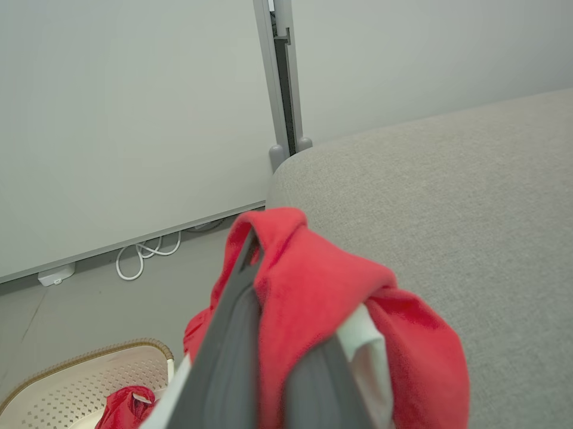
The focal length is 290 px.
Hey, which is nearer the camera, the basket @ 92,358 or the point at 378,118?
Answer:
the basket @ 92,358
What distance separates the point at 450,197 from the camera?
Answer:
about 317 mm
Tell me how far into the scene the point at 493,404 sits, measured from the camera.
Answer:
about 181 mm
